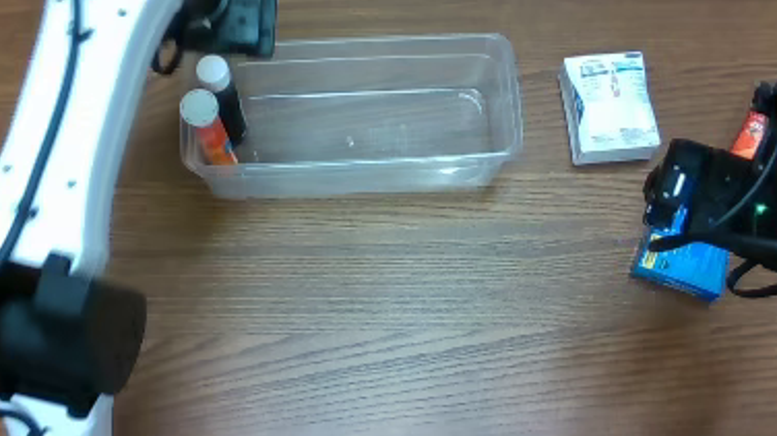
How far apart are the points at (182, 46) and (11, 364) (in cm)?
26.6
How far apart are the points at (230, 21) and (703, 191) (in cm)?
35.5
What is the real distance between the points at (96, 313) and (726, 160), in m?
0.440
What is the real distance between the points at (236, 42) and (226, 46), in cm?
1.0
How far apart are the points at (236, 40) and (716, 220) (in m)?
0.361
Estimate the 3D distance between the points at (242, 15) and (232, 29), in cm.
1.3
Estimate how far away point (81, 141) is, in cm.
47.7
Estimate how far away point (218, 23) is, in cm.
67.2
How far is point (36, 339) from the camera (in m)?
0.517
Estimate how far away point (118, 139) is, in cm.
51.3
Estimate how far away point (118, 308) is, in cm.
51.3
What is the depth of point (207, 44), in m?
0.681
